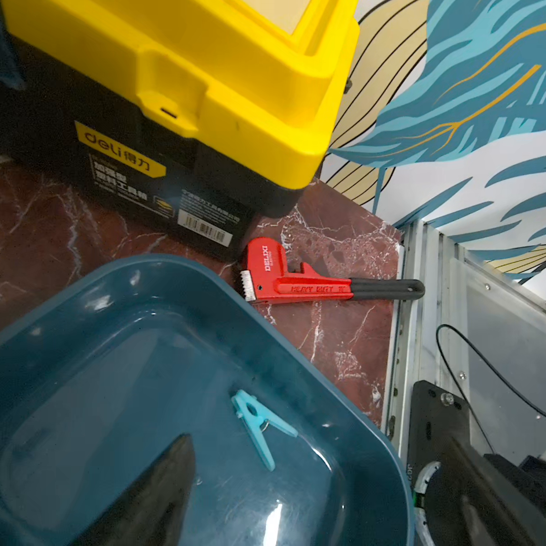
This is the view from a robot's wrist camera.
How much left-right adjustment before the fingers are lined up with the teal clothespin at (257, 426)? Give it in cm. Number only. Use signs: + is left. +4.4
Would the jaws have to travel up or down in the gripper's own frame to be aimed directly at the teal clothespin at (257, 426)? down
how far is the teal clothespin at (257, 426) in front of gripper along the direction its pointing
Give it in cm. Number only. 9.1
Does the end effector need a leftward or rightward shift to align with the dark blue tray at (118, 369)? left
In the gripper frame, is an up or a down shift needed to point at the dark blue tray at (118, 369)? down
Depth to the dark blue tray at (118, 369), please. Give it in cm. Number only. 20.7
